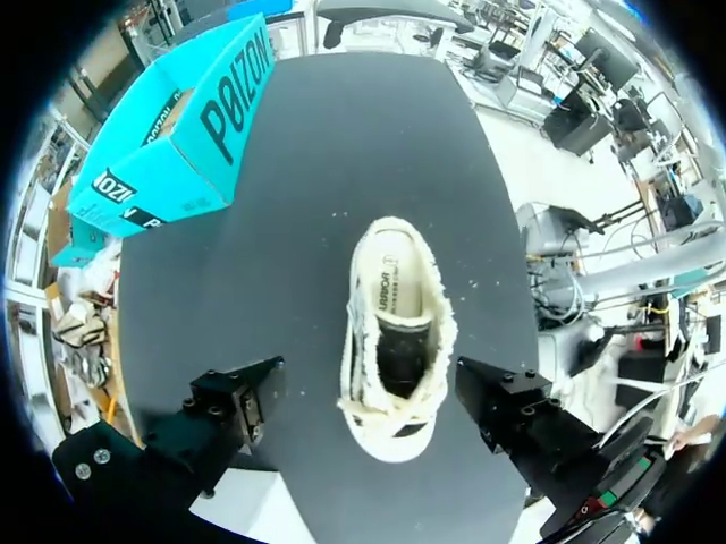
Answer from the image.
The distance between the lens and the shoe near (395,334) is one hundred ninety-nine millimetres.
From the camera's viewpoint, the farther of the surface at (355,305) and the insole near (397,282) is the insole near (397,282).
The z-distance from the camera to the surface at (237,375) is seventy-six millimetres.
